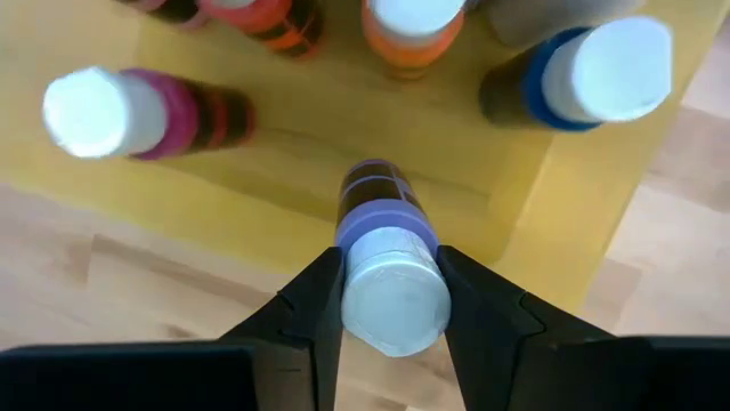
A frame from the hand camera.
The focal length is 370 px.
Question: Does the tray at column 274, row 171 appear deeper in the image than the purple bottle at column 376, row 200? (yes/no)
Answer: yes

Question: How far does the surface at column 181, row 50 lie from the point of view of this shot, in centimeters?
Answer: 20.4

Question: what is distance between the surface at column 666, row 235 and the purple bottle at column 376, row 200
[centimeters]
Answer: 18.2

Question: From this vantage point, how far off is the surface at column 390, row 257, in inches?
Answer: 3.5

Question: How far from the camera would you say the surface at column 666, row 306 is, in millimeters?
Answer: 208

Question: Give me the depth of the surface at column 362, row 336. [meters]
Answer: 0.091

